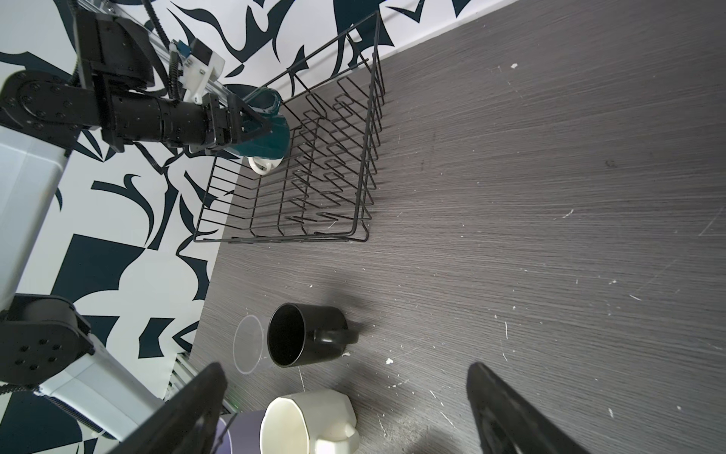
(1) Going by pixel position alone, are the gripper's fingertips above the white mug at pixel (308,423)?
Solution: Yes
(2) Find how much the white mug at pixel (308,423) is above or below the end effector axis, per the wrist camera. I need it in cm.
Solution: Down: 22.4 centimeters
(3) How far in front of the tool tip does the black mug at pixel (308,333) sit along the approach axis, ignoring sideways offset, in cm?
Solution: About 18.2 centimeters
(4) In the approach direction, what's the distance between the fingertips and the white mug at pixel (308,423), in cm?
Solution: About 10.4 centimeters
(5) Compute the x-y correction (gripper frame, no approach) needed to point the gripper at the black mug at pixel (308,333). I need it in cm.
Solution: Left: 6.1 centimeters, then down: 17.8 centimeters
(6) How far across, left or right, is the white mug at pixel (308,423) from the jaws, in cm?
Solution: Left: 5.2 centimeters
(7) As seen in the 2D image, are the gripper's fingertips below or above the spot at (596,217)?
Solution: Below
